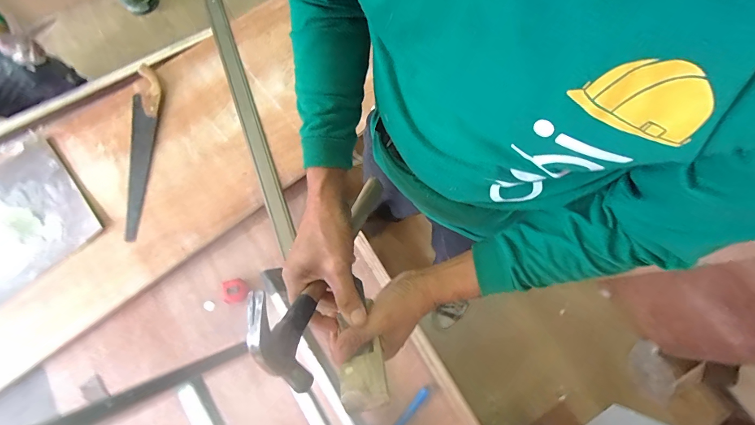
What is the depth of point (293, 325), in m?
0.405
